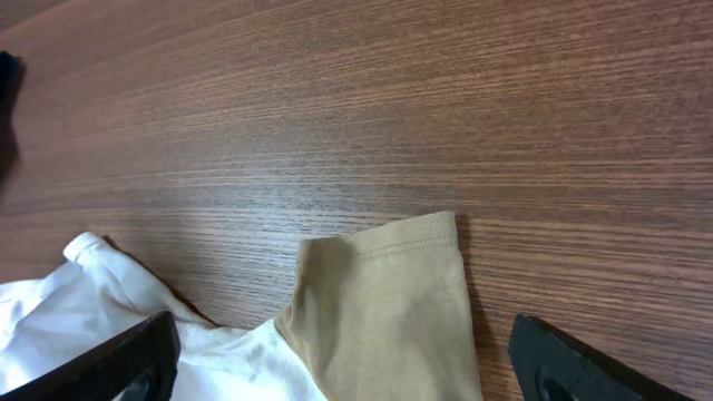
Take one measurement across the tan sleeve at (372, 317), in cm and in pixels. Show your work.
True size: about 8.4 cm
Opposite edges: (278, 330), (468, 305)
Size in pixels = sqrt((468 - 278)^2 + (330 - 305)^2) = 192 px
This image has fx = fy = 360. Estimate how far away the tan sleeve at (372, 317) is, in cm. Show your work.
Distance = focal length * true size / size in pixels = 360 * 8.4 / 192 = 15.8 cm
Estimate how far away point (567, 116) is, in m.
0.142
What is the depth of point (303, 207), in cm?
18.7
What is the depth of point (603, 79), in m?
0.139
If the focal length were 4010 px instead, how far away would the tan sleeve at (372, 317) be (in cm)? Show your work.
Distance = focal length * true size / size in pixels = 4010 * 8.4 / 192 = 175.4 cm
